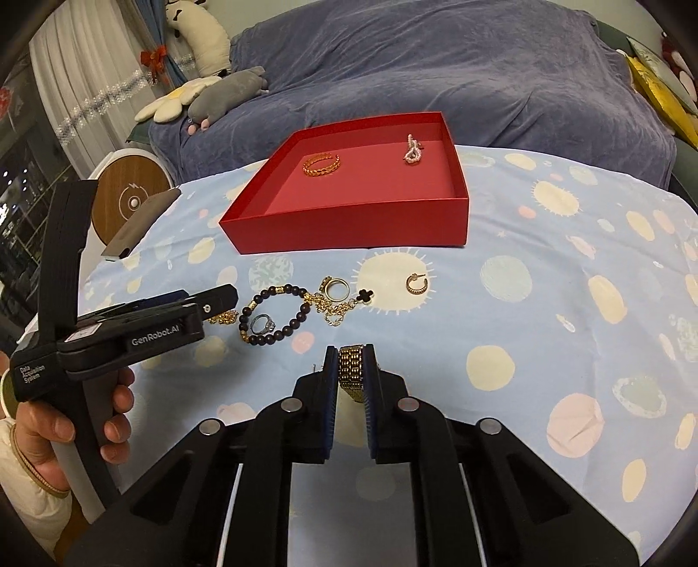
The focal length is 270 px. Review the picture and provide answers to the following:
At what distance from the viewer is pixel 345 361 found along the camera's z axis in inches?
4.85

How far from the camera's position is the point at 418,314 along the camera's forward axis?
19.3 centimetres

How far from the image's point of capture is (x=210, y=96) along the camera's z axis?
2.872ft

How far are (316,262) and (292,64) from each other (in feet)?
4.452

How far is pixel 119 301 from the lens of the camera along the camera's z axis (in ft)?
1.004

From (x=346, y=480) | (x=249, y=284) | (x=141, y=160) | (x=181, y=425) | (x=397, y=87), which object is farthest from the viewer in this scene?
(x=141, y=160)

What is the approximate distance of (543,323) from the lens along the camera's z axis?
0.526ft

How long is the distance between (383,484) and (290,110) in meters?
0.988

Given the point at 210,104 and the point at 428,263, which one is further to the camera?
the point at 210,104

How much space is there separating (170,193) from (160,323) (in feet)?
1.736

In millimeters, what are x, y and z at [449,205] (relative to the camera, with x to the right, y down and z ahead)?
(75, -59, 188)

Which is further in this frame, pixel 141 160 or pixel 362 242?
pixel 141 160

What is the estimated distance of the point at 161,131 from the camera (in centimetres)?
89.8

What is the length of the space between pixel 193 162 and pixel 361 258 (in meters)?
1.146

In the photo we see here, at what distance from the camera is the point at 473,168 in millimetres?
293

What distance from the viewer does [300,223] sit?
23.4cm

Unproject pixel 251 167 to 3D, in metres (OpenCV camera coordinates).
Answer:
(-0.182, -0.215, 0.440)

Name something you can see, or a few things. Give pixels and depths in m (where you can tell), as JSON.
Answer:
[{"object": "clover chain", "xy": [344, 307]}, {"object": "dark flat case", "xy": [139, 222], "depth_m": 0.439}, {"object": "red box", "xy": [349, 222], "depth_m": 0.224}, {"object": "dark bead bracelet", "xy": [279, 312]}, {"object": "silver ring", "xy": [261, 324]}, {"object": "gold mesh band", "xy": [352, 369]}]
